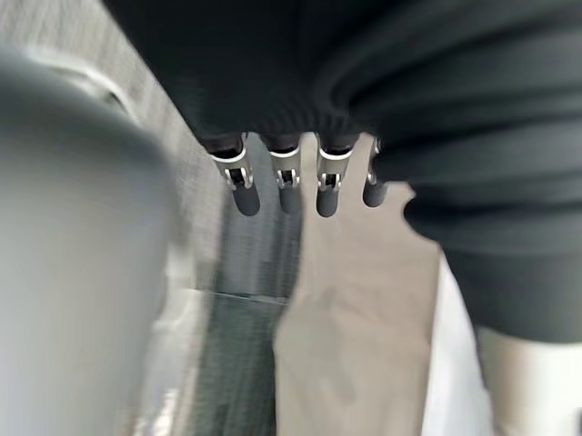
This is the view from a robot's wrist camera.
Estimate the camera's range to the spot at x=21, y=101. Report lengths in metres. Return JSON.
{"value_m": 0.121}

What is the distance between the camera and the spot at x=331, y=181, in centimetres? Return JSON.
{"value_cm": 15.4}

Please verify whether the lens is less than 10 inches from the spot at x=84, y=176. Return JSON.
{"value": true}

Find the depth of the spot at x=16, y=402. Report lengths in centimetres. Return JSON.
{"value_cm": 9.5}

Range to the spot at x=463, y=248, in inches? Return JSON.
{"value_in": 2.6}

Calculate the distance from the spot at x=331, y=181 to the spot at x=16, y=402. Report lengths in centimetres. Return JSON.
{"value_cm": 15.8}

